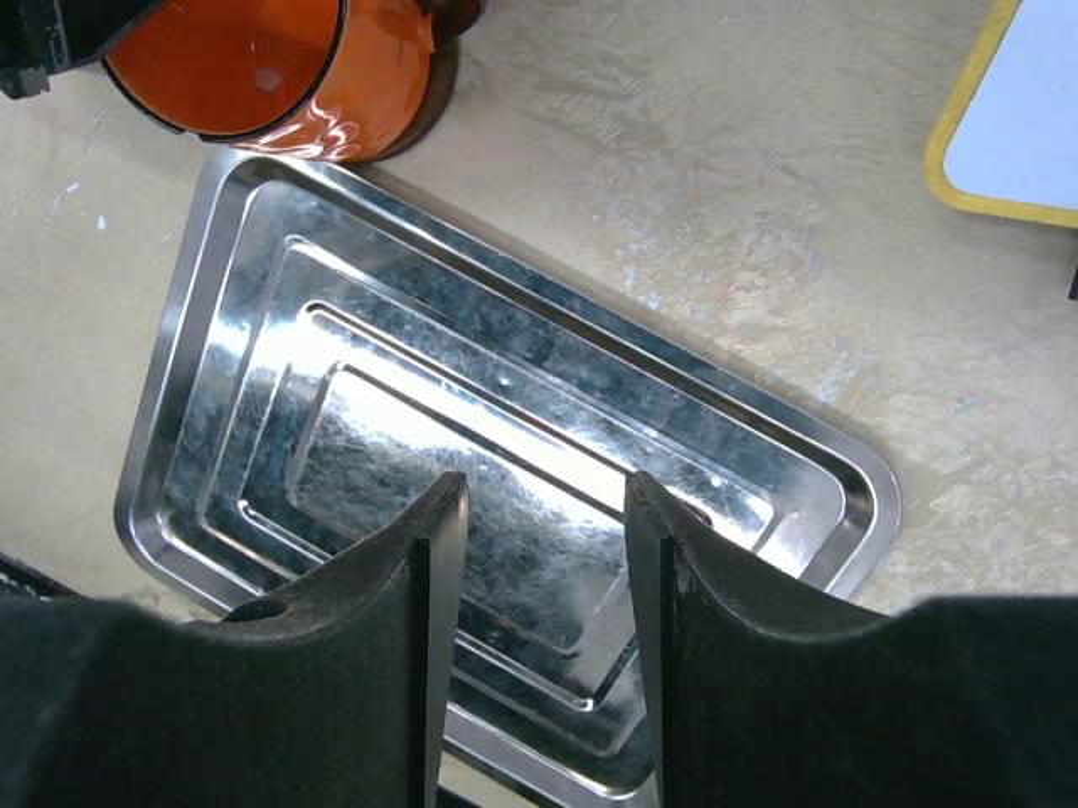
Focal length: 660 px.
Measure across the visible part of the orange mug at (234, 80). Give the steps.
Actual size ≈ 12.3 cm
Endpoints: (115, 80), (452, 80)
Size in pixels = 452 - 115 = 337 px
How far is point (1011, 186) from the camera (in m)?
0.218
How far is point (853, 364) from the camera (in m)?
0.275
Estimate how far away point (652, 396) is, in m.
0.295
